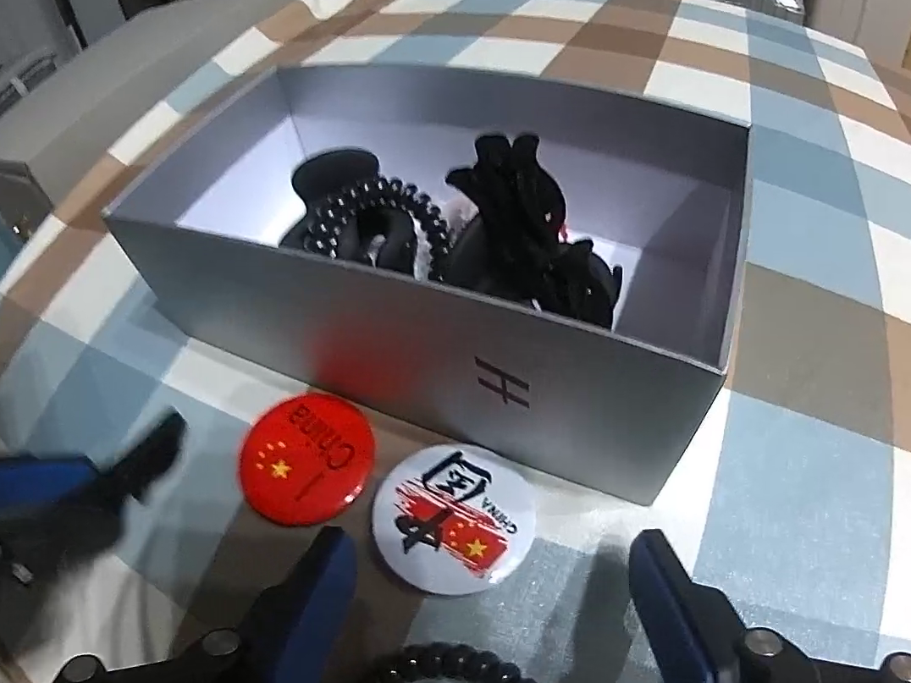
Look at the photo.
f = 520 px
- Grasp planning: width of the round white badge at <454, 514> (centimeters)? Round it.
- 4 cm
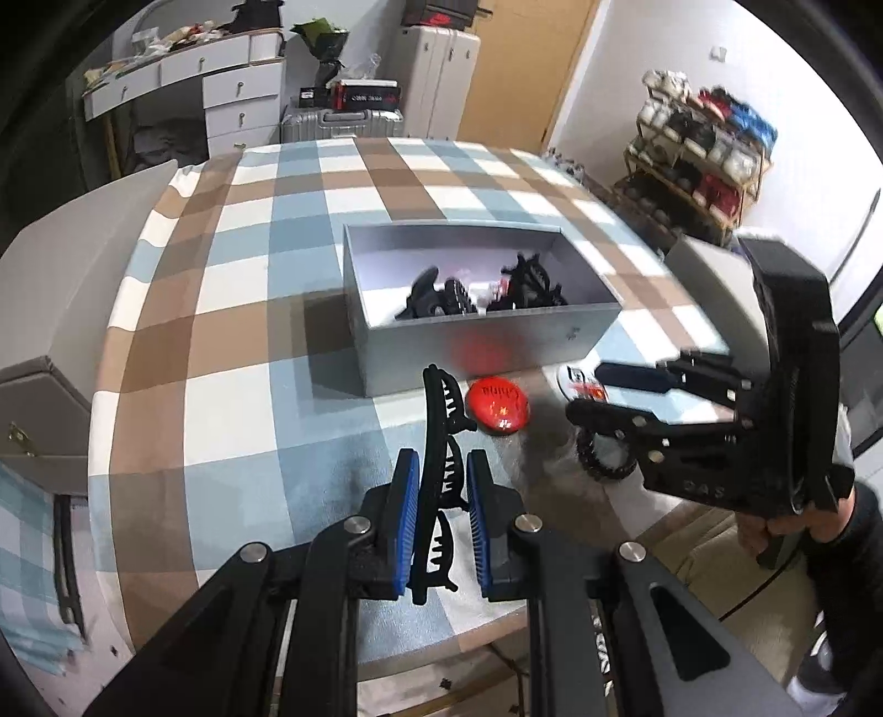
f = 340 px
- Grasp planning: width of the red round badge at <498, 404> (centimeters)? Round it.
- 4 cm
